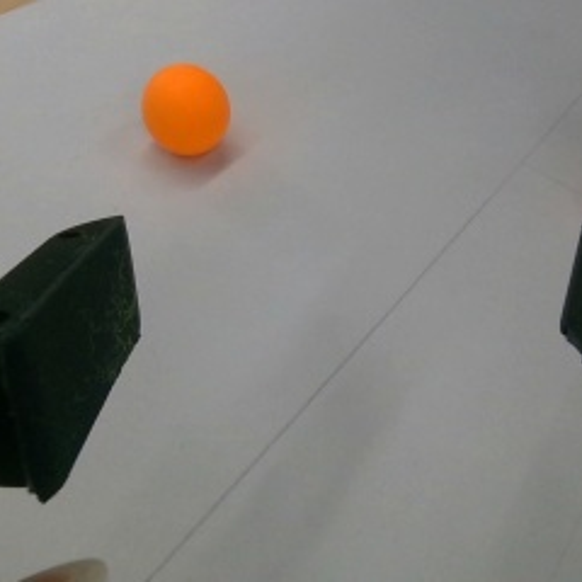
- what is distance of the orange ball at (187,110) to the camera
(Unit: centimeters) No need to be exact. Reply in plain English.
- That's 23cm.
- What would you say the width of the orange ball at (187,110) is? (Unit: centimeters) No need to be exact. Reply in plain English.
- About 4cm.
